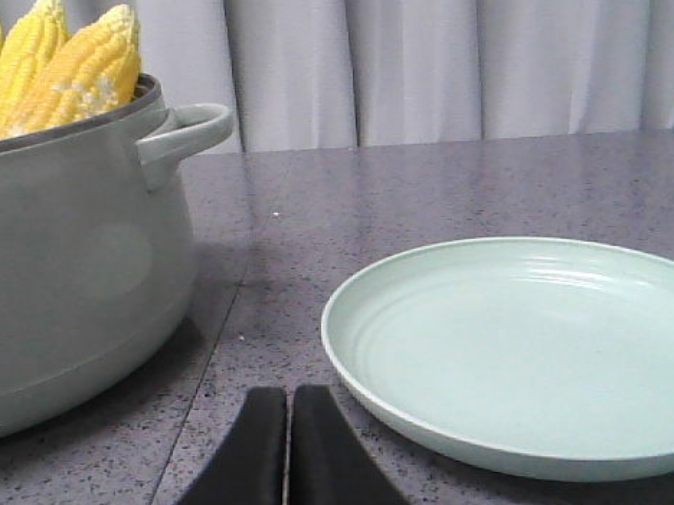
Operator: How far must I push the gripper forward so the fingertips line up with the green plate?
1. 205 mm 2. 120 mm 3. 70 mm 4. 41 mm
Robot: 1
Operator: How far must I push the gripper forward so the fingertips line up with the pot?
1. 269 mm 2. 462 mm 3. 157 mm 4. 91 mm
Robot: 3
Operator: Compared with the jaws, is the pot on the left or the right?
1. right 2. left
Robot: 2
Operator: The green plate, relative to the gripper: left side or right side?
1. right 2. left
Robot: 1
